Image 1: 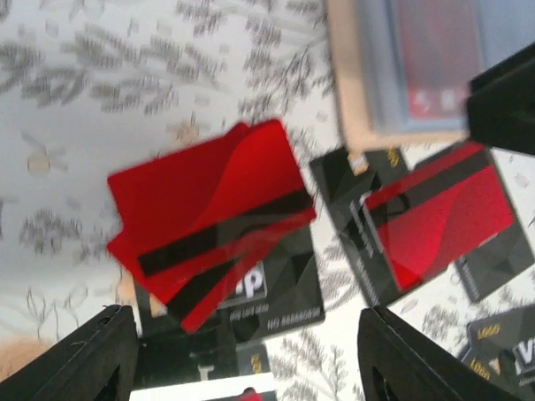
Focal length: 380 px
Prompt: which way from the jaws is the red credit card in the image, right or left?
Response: right

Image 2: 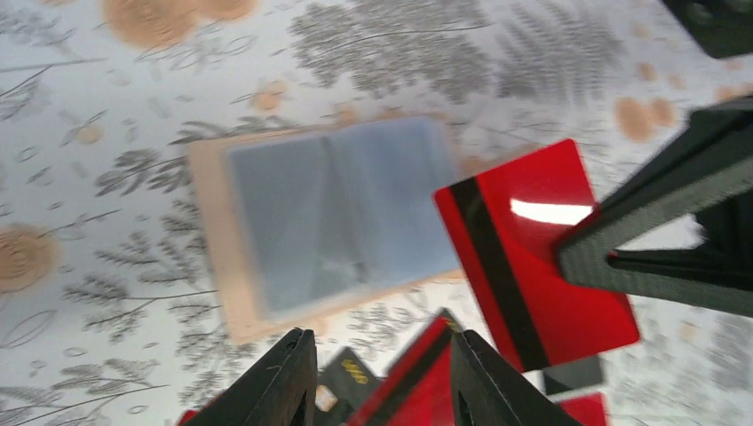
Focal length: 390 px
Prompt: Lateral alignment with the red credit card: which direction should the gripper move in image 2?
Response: right

